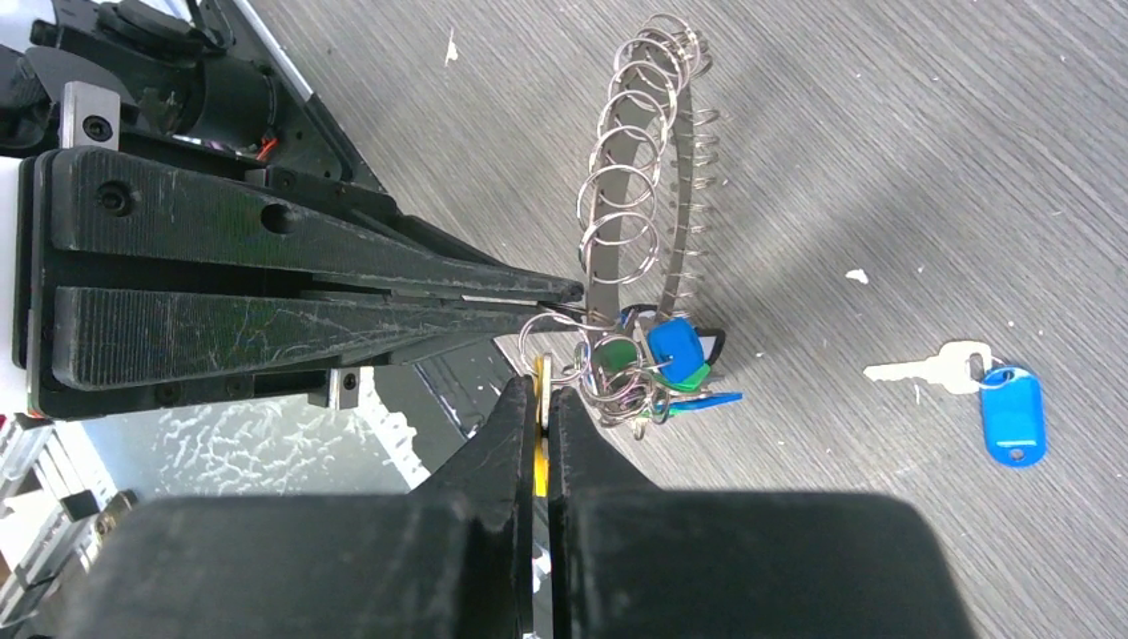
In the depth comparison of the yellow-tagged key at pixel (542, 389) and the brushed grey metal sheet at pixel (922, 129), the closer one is the yellow-tagged key.
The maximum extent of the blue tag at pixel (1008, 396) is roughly 5 cm.
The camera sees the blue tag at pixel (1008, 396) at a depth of 26 cm.
